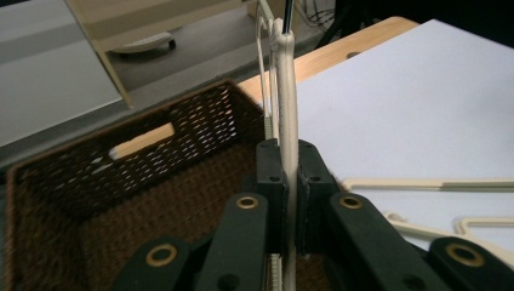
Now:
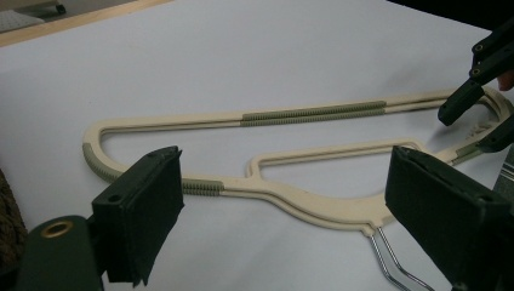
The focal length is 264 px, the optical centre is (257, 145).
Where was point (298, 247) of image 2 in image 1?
out of view
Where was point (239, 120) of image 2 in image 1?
[440, 187]
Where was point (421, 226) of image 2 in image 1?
on the gripper
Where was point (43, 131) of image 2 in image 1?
hidden
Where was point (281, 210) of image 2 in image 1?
hidden
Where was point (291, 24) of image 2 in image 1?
[451, 90]
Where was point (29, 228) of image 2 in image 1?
hidden
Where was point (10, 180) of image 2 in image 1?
hidden
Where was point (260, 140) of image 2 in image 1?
[457, 203]
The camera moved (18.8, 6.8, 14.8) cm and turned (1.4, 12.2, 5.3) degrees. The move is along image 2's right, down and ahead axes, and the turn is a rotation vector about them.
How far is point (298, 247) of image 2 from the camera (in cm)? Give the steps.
In image 1: out of view, so can't triangulate
Depth ≈ 17.4 cm
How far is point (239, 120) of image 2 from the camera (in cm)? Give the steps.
In image 1: (440, 187)
Lens distortion: small
Without the rotation = (440, 187) rotated by (-1.4, -12.2, -5.3) degrees = (370, 176)
Parallax in x = 370 - 239 = 131 px
Pixels from centre = 370 - 257 = 113 px
Depth = (focal length × move right - pixels from centre × move ahead) / parallax = (264 × 18.8 - 113 × 14.8) / 131 = (4963.2 - 1672.4) / 131 = 3290.8 / 131 = 25.1 cm
